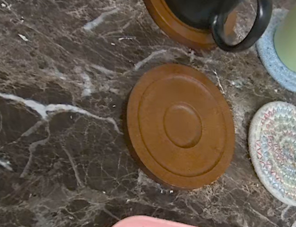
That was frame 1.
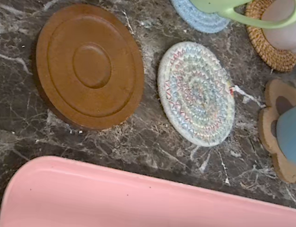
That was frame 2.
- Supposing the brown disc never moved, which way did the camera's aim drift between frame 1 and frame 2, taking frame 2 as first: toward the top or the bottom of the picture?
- the top
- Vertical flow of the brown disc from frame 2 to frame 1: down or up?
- down
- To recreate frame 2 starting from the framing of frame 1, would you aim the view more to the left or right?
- right
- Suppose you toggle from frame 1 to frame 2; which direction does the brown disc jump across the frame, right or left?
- left
